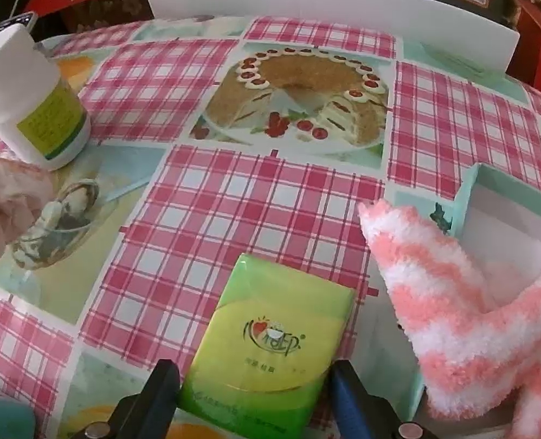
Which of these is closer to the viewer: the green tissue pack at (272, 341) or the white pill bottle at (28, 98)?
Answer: The green tissue pack
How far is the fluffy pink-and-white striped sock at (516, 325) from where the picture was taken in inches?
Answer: 2.8 inches
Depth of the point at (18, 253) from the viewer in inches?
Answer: 6.5 inches
